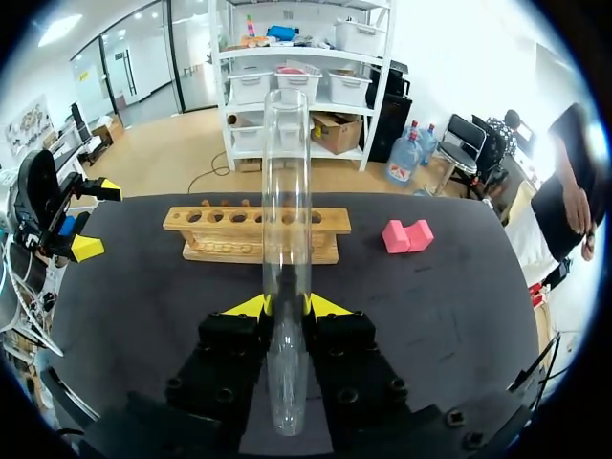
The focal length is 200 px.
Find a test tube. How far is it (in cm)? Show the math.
Location: (285, 190)
Edge pixels: (263, 262), (310, 262)
Size in the image = 310 - 263 = 47 px
True size: about 2.3 cm
Distance from the camera = focal length * true size / size in the image = 200 * 2.3 / 47 = 9.8 cm
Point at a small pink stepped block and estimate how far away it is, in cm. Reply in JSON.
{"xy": [413, 238], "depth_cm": 30.4}
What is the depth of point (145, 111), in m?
2.846
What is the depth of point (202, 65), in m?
2.186
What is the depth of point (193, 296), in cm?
25.3
